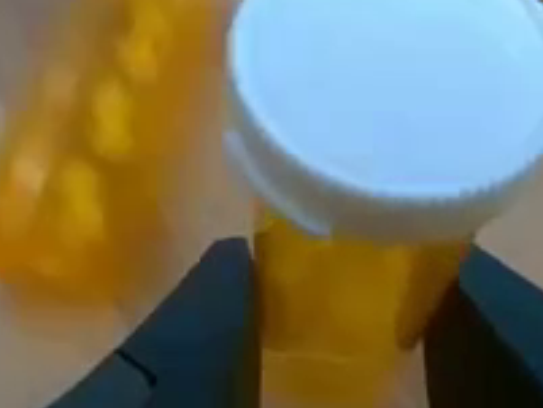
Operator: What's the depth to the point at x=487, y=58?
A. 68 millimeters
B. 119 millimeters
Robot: A. 68 millimeters
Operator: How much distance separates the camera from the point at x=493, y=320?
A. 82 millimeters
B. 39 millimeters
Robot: A. 82 millimeters
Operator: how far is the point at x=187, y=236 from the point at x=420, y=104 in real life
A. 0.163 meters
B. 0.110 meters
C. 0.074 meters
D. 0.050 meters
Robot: C. 0.074 meters
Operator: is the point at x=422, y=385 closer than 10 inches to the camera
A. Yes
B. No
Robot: A. Yes
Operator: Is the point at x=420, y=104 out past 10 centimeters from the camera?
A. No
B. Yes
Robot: A. No
